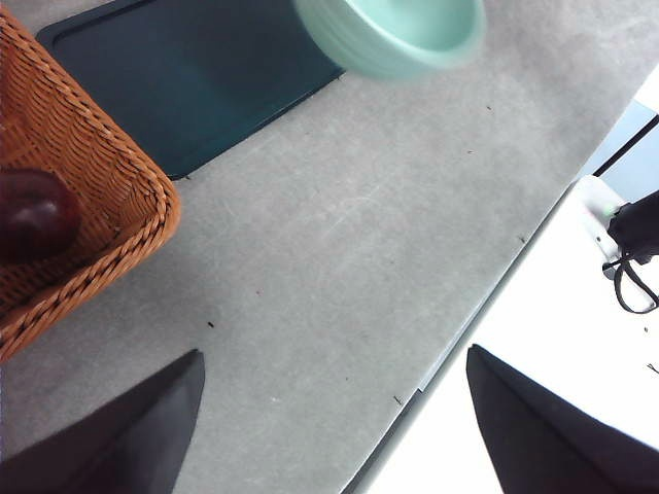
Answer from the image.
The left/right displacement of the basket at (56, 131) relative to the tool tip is 7.7 in to the left.
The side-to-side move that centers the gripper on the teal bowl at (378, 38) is 0.9 in to the right.
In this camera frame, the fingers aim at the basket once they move up.
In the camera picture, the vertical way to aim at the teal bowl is up.
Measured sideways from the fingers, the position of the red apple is 7.1 in to the left.
